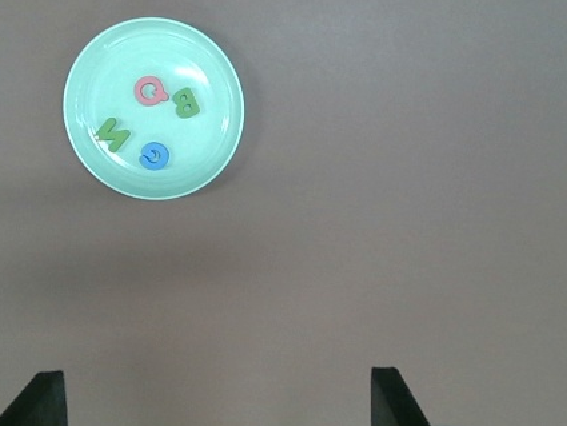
(1) the depth at the point at (x=0, y=55)? Tell me briefly.
Solution: Approximately 55.3 centimeters.
(2) Is the gap between the camera and the point at (x=200, y=310) smaller than 30 centimeters? True or false?
Solution: False
(3) Can you tell how far the point at (x=532, y=401) is from the camera? Answer in a sentence.
Solution: I'd estimate 69.3 centimeters.
(4) How far does the point at (x=488, y=151) lie from the point of view of this shot? Answer in a sentence.
Solution: Its depth is about 61.4 centimeters.
(5) what depth is the point at (x=214, y=226) at
Answer in a sentence.
Solution: Its depth is about 61.3 centimeters.
(6) So how far is the point at (x=200, y=310) from the point at (x=399, y=168)? Tell me briefly.
Solution: Somewhere around 29.4 centimeters.
(7) Tell me if the point at (x=399, y=168) is beyond 100 centimeters from the camera. True or false?
Solution: False
